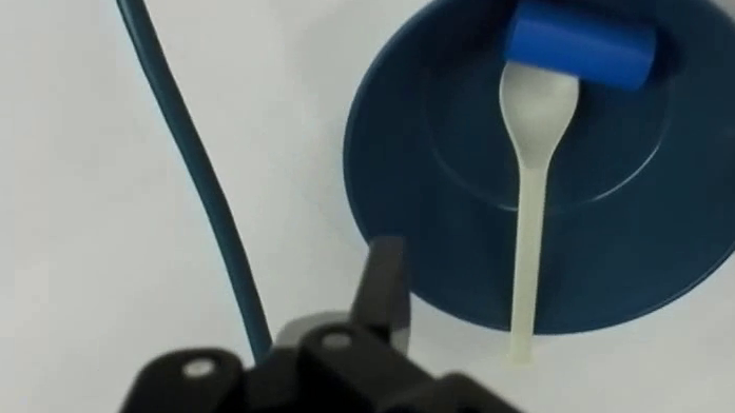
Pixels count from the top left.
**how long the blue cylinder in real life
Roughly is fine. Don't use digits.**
six centimetres

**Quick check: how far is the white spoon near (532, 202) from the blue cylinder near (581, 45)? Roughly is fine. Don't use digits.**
eight centimetres

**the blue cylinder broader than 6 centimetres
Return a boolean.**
false

